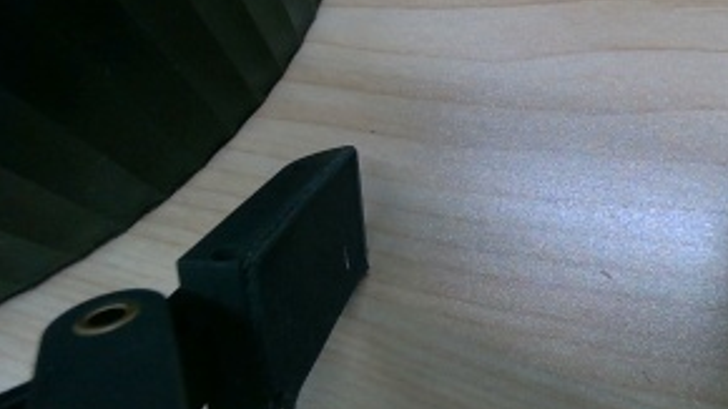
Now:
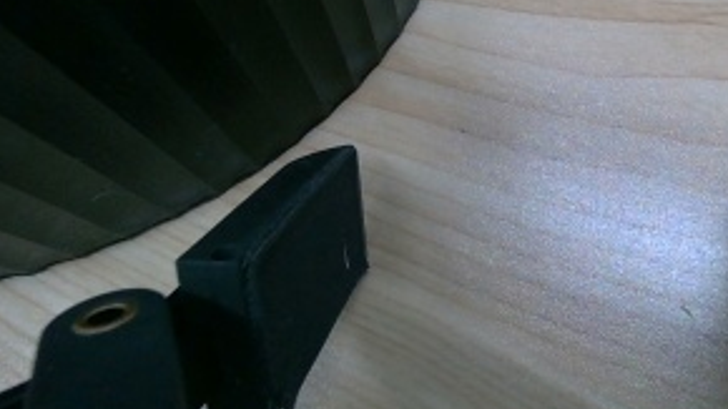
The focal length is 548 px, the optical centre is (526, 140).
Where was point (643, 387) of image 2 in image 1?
[571, 354]
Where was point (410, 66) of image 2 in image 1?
[314, 75]
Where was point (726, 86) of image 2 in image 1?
[626, 56]
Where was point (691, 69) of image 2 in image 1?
[591, 43]
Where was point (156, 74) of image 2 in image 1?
[20, 110]
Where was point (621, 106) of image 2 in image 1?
[527, 88]
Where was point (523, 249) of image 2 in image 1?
[443, 239]
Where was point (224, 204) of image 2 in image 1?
[134, 238]
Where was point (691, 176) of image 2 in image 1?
[600, 146]
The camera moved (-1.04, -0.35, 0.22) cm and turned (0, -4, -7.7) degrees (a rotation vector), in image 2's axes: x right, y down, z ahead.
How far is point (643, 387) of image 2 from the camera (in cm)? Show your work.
In image 1: (571, 354)
Lens distortion: small
Corrected for the turn = (571, 354) rotated by (0, 4, 7.7) degrees = (580, 362)
Disparity in x = 580 - 643 = -63 px
Pixels from centre = 580 - 526 = 54 px
Depth = (focal length · move right - pixels from centre · move ahead) / disparity = (548 · (-1.04) - 54 · 0.22) / (-63) = (-569.92 - 11.88) / (-63) = -581.8 / (-63) = 9.2 cm
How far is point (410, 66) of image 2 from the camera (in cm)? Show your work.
In image 1: (314, 75)
Lens distortion: small
Corrected for the turn = (314, 75) rotated by (0, 4, 7.7) degrees = (367, 52)
Disparity in x = 367 - 410 = -43 px
Pixels from centre = 367 - 526 = -159 px
Depth = (focal length · move right - pixels from centre · move ahead) / disparity = (548 · (-1.04) - (-159) · 0.22) / (-43) = (-569.92 - (-34.98)) / (-43) = -534.94 / (-43) = 12.4 cm
